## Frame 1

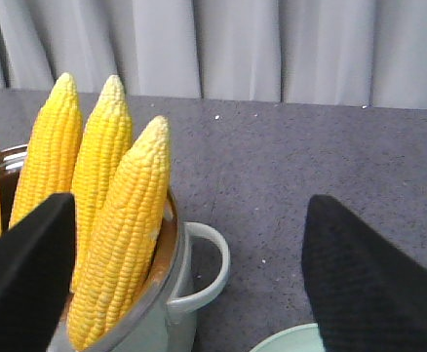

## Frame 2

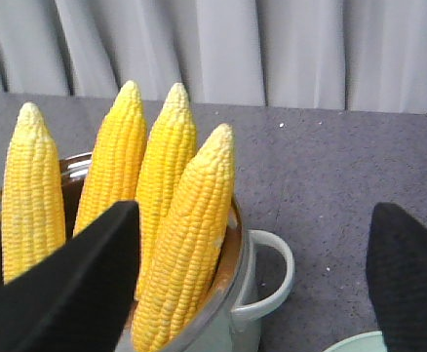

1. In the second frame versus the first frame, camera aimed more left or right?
Left.
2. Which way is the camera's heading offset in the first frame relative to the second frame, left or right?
Right.
